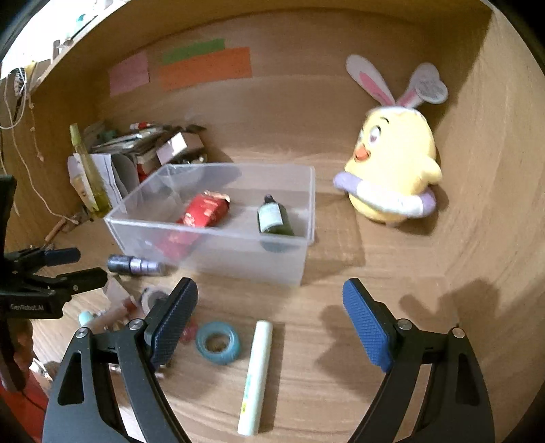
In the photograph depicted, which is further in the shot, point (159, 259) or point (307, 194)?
point (307, 194)

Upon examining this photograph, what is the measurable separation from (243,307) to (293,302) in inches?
2.06

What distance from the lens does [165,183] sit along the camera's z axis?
33.6 cm

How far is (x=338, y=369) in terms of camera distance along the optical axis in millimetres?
147

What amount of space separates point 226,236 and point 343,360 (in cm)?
15.7

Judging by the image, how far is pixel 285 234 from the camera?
246 millimetres

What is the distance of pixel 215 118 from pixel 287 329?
15.33 inches

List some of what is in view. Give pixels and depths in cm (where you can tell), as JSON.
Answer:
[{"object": "clear bin", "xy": [211, 252]}, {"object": "pale tube", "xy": [257, 377], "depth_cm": 13.8}]

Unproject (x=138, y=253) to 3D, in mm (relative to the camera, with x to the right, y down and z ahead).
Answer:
(-183, 37, 254)

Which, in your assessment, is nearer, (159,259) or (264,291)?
(264,291)

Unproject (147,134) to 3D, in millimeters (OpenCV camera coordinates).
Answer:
(-228, -175, 323)

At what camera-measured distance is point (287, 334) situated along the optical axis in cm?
18.1

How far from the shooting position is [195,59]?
297 millimetres

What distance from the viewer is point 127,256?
0.235 meters

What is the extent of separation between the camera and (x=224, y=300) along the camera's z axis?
8.49 inches

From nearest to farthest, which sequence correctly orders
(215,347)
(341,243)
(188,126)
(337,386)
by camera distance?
1. (337,386)
2. (215,347)
3. (341,243)
4. (188,126)

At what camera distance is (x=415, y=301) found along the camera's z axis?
0.618ft

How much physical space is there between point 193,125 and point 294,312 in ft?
1.208
